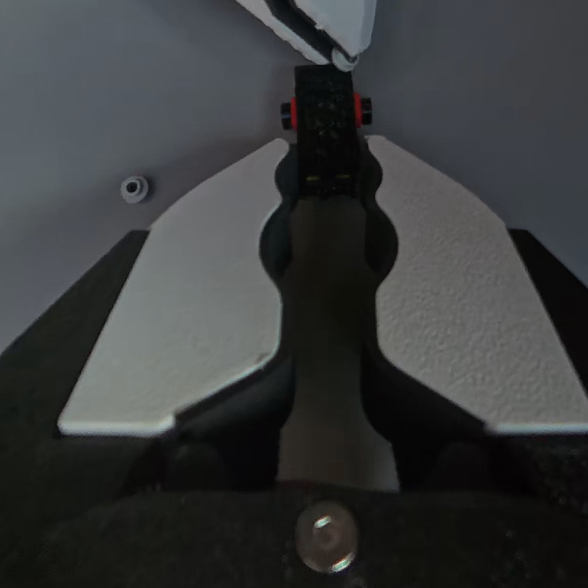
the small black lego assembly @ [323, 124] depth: 132 mm
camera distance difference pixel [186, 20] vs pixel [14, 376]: 77 mm
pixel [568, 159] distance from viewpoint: 137 mm
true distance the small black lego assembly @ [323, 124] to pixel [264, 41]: 41 mm
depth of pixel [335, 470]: 145 mm
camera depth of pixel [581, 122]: 136 mm
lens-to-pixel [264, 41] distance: 149 mm
